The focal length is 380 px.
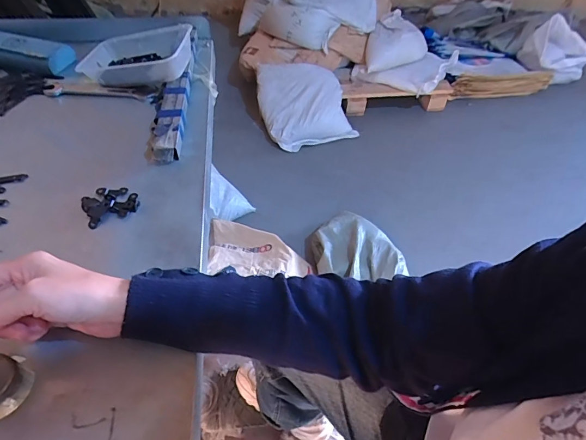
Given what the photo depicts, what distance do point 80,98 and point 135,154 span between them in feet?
0.555

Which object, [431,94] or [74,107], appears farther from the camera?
[431,94]

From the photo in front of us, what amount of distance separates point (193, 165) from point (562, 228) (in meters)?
2.067

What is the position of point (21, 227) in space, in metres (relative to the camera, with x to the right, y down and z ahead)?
(-0.284, 0.008, 0.398)

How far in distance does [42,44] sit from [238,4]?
2.303 meters

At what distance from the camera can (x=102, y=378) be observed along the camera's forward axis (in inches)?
11.87

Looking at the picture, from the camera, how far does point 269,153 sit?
179.2 cm

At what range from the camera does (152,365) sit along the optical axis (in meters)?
0.308

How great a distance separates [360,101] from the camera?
1977mm

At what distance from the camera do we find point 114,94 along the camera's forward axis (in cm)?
56.5

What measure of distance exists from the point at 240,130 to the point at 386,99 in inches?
31.90

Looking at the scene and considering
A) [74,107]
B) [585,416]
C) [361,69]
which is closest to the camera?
[585,416]

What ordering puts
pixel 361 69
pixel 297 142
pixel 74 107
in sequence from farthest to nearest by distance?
pixel 361 69, pixel 297 142, pixel 74 107

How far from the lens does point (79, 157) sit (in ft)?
1.575

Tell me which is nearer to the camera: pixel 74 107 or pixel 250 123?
pixel 74 107

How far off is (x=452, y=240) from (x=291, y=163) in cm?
88.9

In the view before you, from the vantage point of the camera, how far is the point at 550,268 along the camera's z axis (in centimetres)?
23.1

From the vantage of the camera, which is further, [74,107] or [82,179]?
[74,107]

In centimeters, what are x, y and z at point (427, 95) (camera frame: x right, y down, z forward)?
(74.3, -68.9, 209.9)

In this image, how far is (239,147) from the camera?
1723mm

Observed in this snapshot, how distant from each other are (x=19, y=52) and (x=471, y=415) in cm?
74.7

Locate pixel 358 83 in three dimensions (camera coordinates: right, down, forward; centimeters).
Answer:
(34.8, -73.3, 203.7)

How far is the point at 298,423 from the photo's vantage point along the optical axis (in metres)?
0.792
